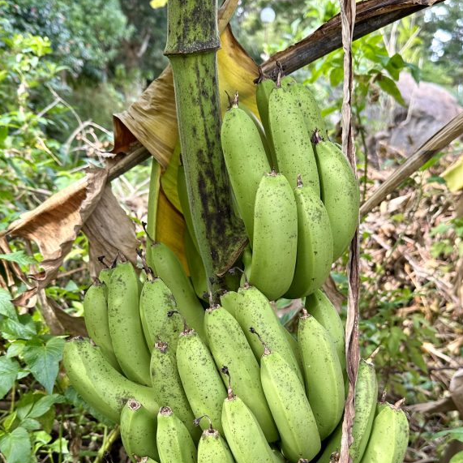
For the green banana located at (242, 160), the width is 3.8 cm.
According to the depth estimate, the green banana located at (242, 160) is 66.1 cm from the camera.
